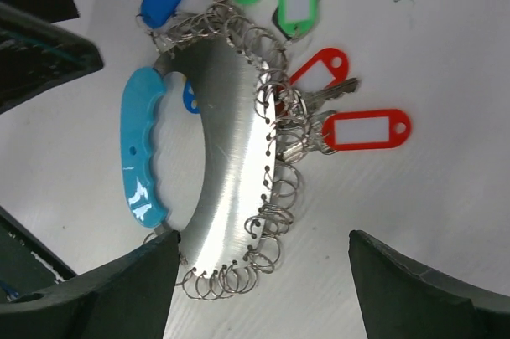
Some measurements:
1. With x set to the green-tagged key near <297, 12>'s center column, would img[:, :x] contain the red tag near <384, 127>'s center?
no
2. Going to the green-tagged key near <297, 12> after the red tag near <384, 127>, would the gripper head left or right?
left
